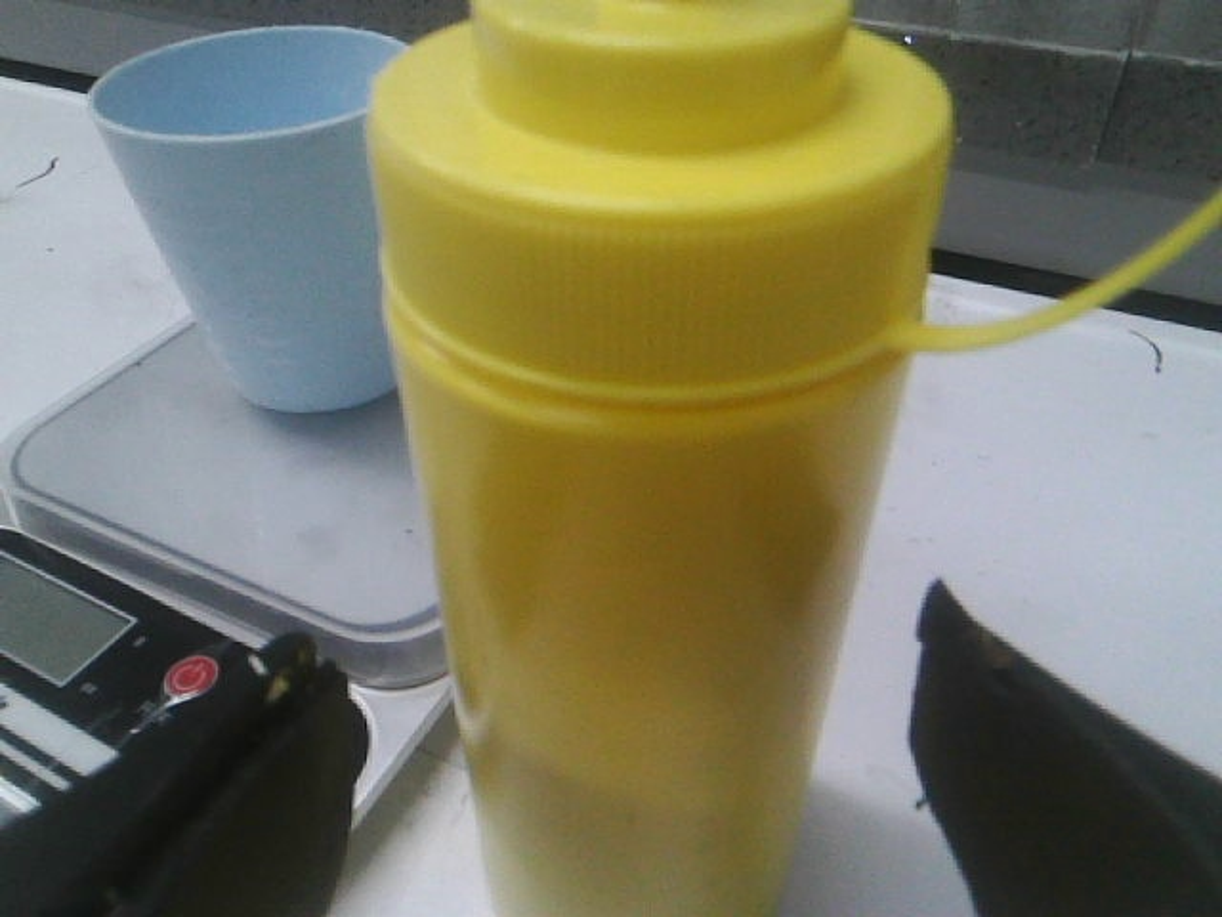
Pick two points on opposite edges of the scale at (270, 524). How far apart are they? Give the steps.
True size: about 7.5 cm
Opposite edges: (192, 619), (383, 398)
Size in pixels = sqrt((383 - 192)^2 + (619 - 398)^2) = 292 px
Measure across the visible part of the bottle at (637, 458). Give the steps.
True size: about 5.8 cm
Opposite edges: (417, 458), (883, 458)
Size in pixels = 883 - 417 = 466 px
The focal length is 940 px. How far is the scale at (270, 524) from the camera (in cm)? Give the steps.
Depth = focal length * true size / size in pixels = 940 * 7.5 / 292 = 24.1 cm
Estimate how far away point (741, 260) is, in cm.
8.4
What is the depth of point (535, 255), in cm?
8.5
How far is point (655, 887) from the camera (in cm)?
15.1
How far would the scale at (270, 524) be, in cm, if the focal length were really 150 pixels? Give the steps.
Depth = focal length * true size / size in pixels = 150 * 7.5 / 292 = 3.9 cm
